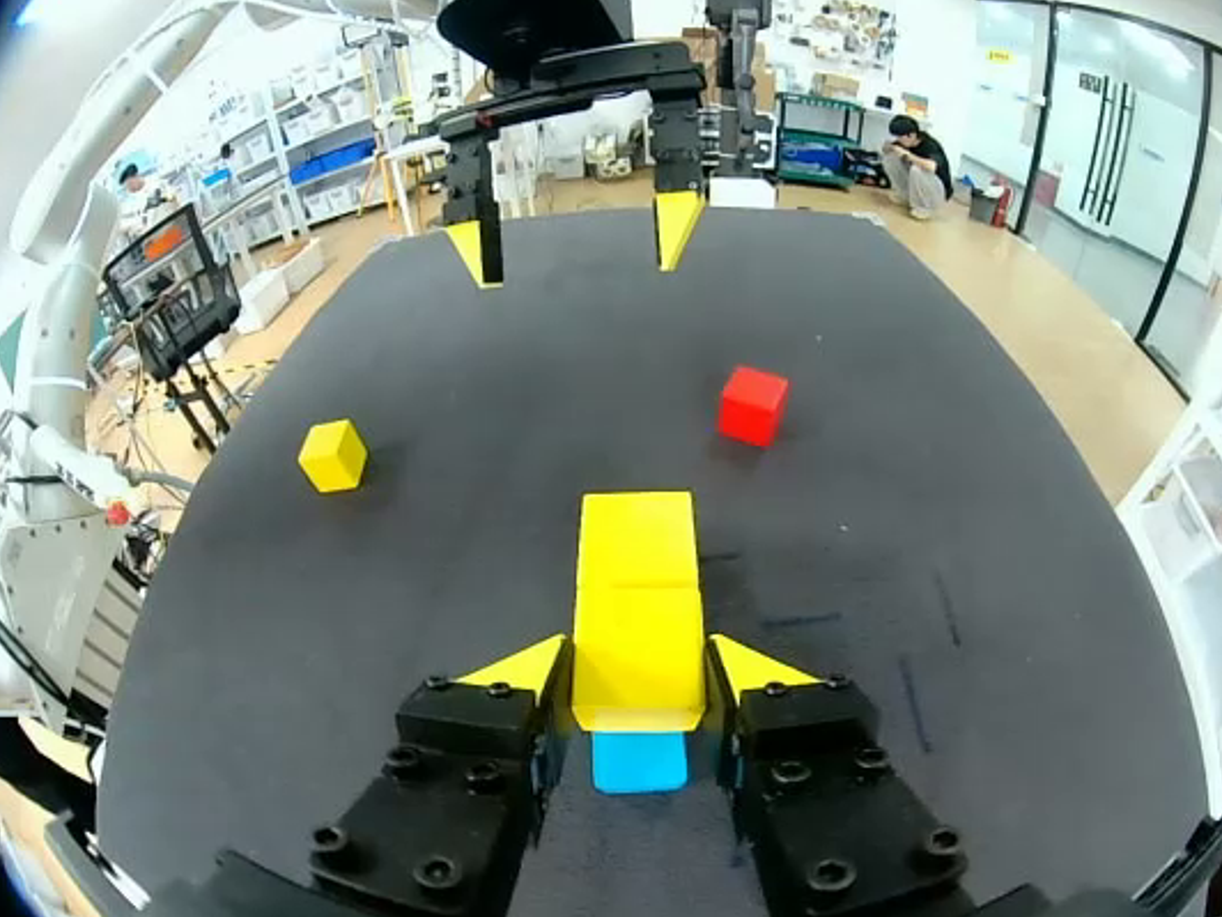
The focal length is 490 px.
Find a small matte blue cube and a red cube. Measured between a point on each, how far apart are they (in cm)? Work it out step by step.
Small matte blue cube: pixel (632, 759), depth ≈ 13.4 cm
Red cube: pixel (756, 396), depth ≈ 25.5 cm
Offset in the image plane ≈ 14.4 cm
Depth offset = 25.5 - 13.4 = 12.1 cm
Straight-line distance = √(offset in the image plane² + depth offset²) = √(14.4² + 12.1²) = 18.8 cm
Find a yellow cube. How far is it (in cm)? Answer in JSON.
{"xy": [331, 458], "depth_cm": 23.4}
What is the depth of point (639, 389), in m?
0.305
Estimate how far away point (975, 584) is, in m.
0.203
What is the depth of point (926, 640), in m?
0.187
